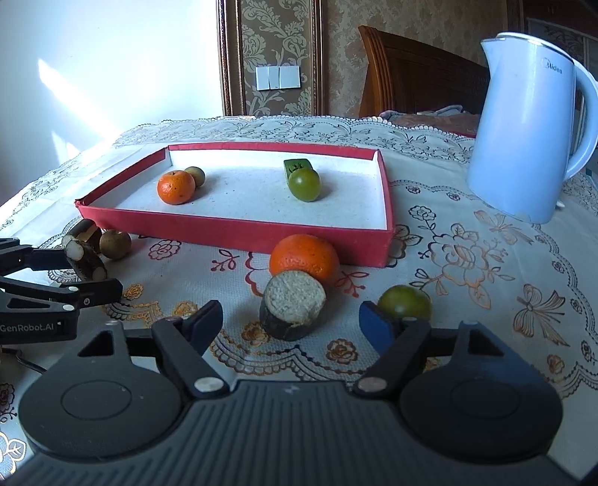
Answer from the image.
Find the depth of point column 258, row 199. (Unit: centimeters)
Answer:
28.8cm
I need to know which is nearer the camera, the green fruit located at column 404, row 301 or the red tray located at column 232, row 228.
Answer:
the green fruit
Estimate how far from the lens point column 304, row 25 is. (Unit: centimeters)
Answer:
81.7cm
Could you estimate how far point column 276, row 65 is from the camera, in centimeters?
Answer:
86.1cm
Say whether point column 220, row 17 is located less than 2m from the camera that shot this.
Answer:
yep
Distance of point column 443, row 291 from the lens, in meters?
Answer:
0.177m
